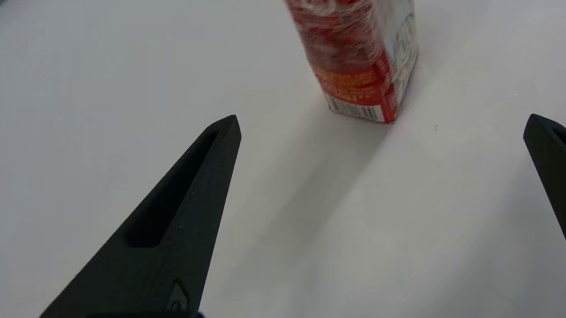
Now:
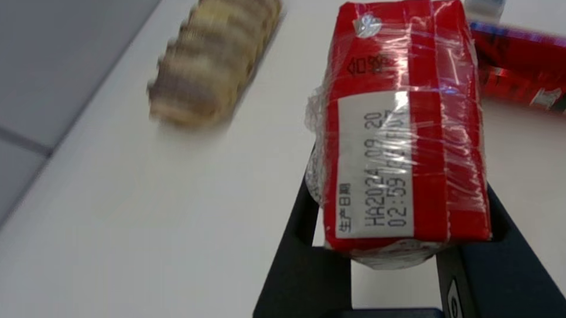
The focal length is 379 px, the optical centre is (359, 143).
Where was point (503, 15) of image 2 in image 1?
out of view
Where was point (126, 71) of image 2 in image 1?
out of view
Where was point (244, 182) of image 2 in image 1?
out of view
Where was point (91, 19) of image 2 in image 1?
out of view
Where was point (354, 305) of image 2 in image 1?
out of view
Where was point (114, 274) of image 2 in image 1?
out of view
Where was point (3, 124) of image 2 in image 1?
out of view
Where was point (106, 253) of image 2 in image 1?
out of view
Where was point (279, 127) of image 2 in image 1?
out of view
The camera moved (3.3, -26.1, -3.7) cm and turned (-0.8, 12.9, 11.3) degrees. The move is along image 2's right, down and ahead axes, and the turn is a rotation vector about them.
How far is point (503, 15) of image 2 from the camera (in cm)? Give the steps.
In image 1: out of view, so can't triangulate
Depth ≈ 34.8 cm
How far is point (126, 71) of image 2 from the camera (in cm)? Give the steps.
In image 1: out of view, so can't triangulate
Depth ≈ 33.8 cm
